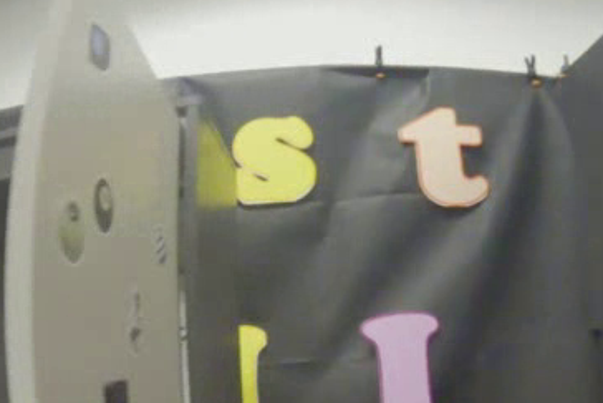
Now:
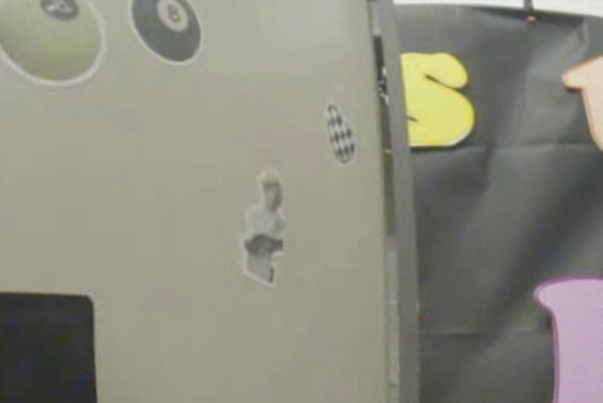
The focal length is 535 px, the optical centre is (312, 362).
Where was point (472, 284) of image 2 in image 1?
[311, 320]
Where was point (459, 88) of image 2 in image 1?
[305, 148]
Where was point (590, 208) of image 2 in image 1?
[417, 249]
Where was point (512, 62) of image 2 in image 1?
[357, 119]
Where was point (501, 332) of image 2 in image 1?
[335, 360]
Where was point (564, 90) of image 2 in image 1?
[399, 144]
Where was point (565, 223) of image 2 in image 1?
[394, 264]
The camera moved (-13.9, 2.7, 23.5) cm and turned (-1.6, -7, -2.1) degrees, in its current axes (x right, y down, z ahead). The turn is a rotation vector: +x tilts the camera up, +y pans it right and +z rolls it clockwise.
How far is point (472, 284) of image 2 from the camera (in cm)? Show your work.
Match in image 1: (311, 320)
Lens distortion: too large to triangulate
Estimated depth ≈ 87.9 cm
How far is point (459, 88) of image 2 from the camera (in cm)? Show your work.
Match in image 1: (305, 148)
Lens distortion: too large to triangulate
Estimated depth ≈ 87.0 cm
